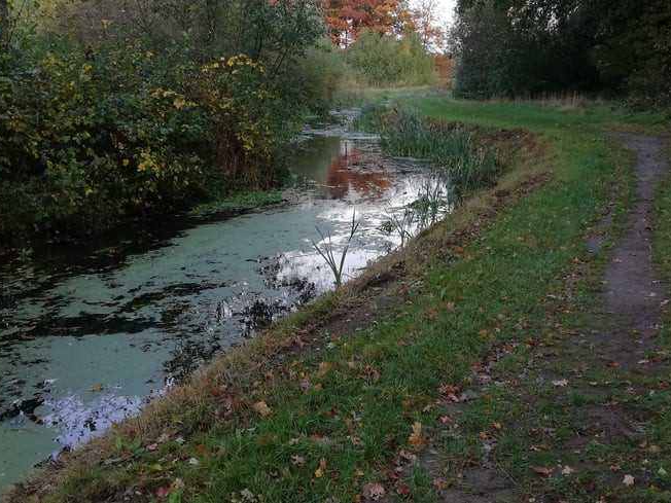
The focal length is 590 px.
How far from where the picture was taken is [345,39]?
66.0 metres

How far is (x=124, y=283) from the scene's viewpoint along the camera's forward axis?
26.9 ft

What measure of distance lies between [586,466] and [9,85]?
973 cm

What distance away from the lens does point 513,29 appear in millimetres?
24807

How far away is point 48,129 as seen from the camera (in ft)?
32.7

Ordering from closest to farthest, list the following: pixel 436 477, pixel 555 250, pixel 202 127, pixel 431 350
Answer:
pixel 436 477 < pixel 431 350 < pixel 555 250 < pixel 202 127

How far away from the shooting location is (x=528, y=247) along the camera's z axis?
7.89 meters

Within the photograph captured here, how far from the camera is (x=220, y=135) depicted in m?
13.8

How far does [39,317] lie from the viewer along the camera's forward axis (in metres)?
7.09

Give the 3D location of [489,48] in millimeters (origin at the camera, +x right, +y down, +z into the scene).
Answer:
(8927, -11759, 34245)

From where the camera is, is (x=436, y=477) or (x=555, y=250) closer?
(x=436, y=477)

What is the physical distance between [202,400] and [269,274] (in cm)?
423

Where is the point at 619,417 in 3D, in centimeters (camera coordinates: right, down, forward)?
(191, 112, 397)

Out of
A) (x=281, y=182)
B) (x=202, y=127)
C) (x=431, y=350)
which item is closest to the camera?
(x=431, y=350)

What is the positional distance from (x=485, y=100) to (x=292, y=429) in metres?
32.7

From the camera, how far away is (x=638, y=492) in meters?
3.19

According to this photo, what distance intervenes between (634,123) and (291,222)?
46.4ft

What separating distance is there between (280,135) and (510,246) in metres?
9.50

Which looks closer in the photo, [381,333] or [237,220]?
[381,333]

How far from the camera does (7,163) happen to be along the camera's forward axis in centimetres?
951

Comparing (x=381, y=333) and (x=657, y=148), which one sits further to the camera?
(x=657, y=148)

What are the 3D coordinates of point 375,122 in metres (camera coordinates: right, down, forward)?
(1.87, -6.05, 27.84)

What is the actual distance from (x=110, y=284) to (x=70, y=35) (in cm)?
798
